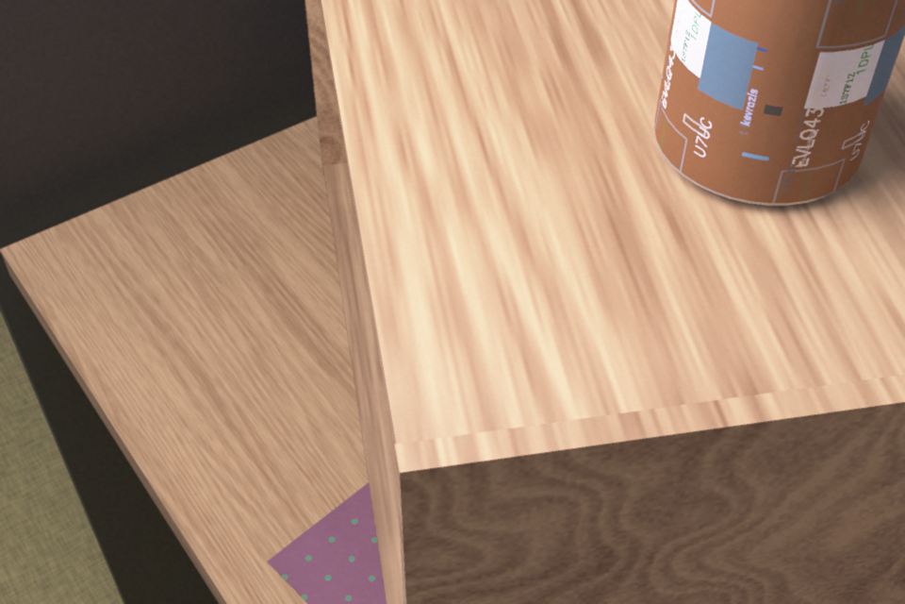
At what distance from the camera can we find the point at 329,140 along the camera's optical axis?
0.823 m

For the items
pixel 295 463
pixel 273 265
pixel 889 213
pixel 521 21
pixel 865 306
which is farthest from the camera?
pixel 273 265

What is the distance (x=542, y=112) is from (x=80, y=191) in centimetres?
52.1

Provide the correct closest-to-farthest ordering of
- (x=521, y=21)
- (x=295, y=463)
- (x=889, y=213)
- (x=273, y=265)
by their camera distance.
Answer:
1. (x=889, y=213)
2. (x=521, y=21)
3. (x=295, y=463)
4. (x=273, y=265)

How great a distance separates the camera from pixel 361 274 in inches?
30.03

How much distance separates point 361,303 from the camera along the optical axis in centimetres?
74.5

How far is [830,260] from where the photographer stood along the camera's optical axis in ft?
1.235

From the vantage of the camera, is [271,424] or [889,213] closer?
[889,213]

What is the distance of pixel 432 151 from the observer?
1.357 feet

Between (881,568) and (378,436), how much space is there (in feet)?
1.072

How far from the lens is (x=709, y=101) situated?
0.371 meters

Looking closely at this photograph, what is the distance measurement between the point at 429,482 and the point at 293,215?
0.516 meters

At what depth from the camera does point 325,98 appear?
2.611ft

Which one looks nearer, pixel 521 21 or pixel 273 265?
pixel 521 21

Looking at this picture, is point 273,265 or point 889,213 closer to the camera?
point 889,213

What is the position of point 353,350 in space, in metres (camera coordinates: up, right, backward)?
(-0.030, -0.062, -0.717)

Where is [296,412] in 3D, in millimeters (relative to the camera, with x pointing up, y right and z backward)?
(-67, -95, -696)

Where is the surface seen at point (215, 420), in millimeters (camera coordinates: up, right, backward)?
(-72, -143, -692)

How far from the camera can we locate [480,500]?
1.101 feet

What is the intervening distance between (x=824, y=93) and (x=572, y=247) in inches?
3.63

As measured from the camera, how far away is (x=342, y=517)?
2.116ft

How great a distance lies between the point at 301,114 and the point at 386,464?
37.9 cm
